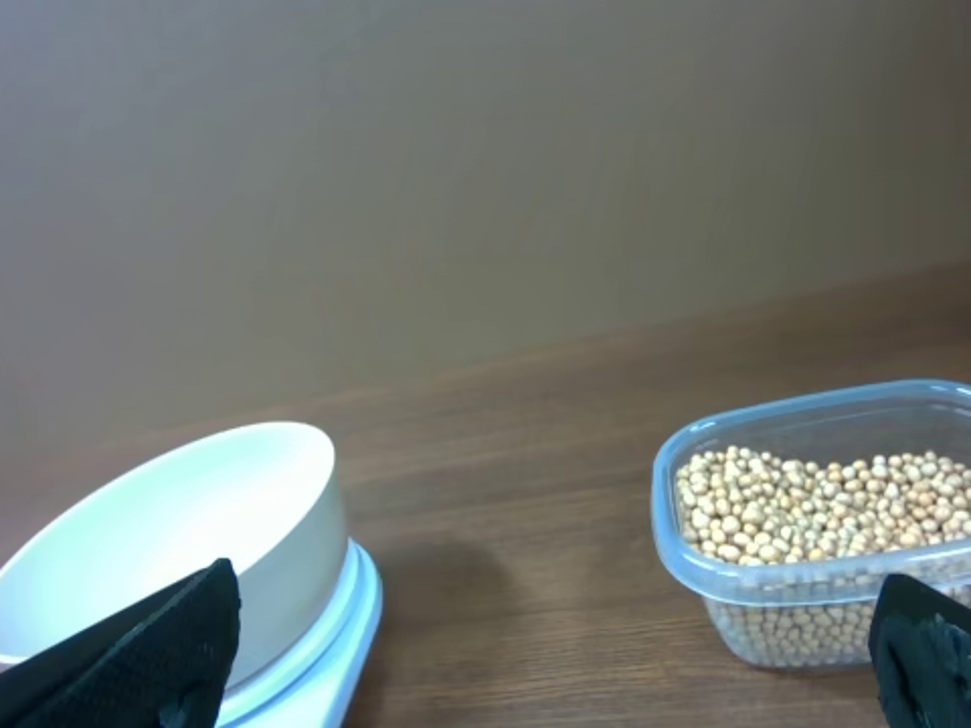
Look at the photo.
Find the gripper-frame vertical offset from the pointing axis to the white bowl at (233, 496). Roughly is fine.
Down: 17 cm.
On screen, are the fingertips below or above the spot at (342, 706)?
Above.
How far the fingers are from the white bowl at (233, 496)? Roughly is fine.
36 cm.
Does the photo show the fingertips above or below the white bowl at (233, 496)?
Below.
